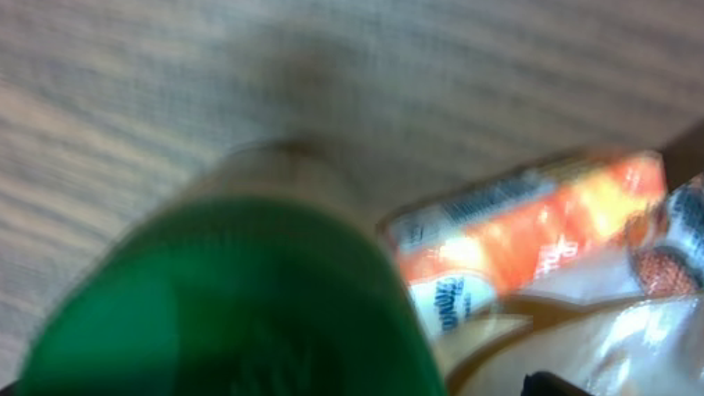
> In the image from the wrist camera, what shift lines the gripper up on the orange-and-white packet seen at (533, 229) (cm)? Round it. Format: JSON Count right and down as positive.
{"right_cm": 6, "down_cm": -2}
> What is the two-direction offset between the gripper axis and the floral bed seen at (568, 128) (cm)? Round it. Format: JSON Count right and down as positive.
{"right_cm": null, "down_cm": null}
